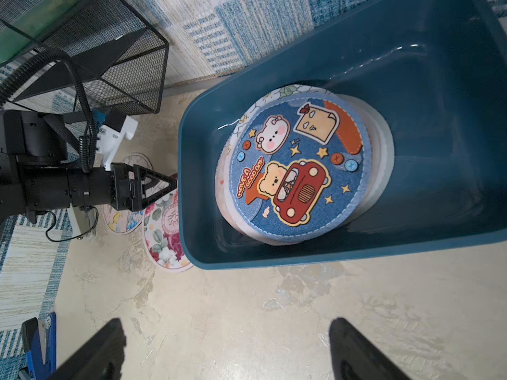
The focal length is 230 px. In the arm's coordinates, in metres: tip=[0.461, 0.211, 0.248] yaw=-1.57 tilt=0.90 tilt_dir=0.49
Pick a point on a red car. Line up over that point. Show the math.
Red car: pixel (297, 167)
Where the gripper would land: (323, 298)
Error right in the image ≈ -0.008 m
Error up in the image ≈ 0.148 m
Image right, in the arm's axes = (cos(yaw), sin(yaw)) = (cos(-1.57), sin(-1.57)) = (0.001, -1.000)
Image up, in the arm's axes = (-sin(yaw), cos(yaw)) = (1.000, 0.001)
Move = error right · image right + error up · image up = -0.008 · (0.001, -1.000) + 0.148 · (1.000, 0.001) = (0.148, 0.008) m
New position = tip + move = (0.461, 0.211) + (0.148, 0.008) = (0.609, 0.219) m
Distance to move = √(0.148² + 0.008²) = 0.148 m
Lined up before moving (within 0.02 m)? 0.148 ≥ 0.02, so no
